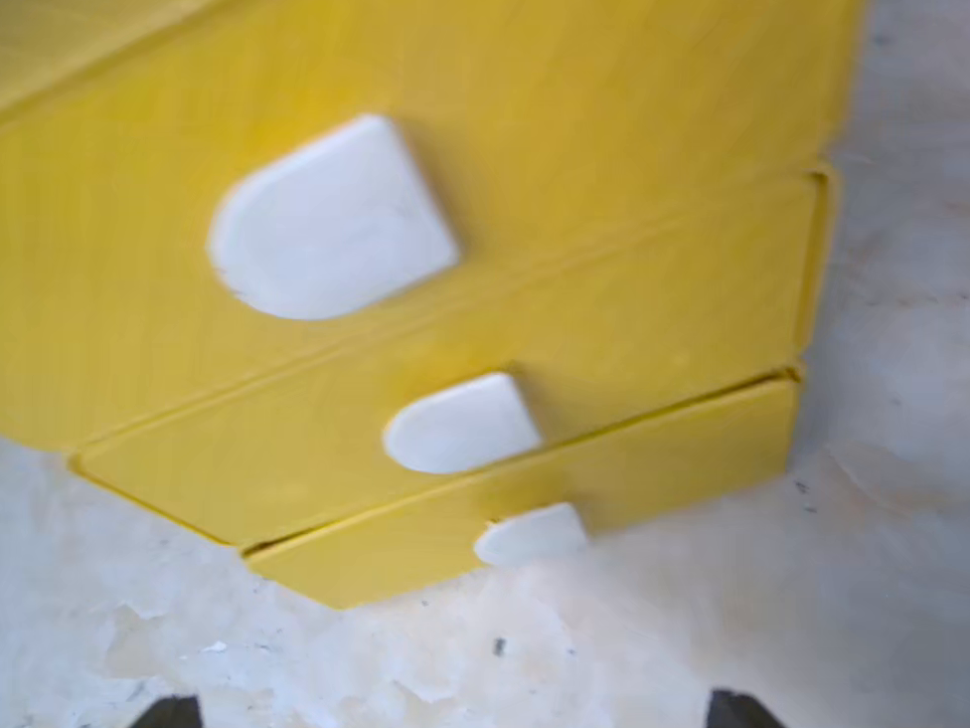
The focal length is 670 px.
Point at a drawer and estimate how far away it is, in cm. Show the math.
Location: (705, 448)
Opposite edges: (289, 586), (793, 419)
Size in pixels = sqrt((793 - 289)**2 + (586 - 419)**2) = 531 px
True size ~ 17.6 cm
Distance from the camera = focal length * true size / size in pixels = 670 * 17.6 / 531 = 22.2 cm
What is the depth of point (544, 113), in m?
0.106
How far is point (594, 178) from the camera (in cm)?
11.9
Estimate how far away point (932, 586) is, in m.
0.216
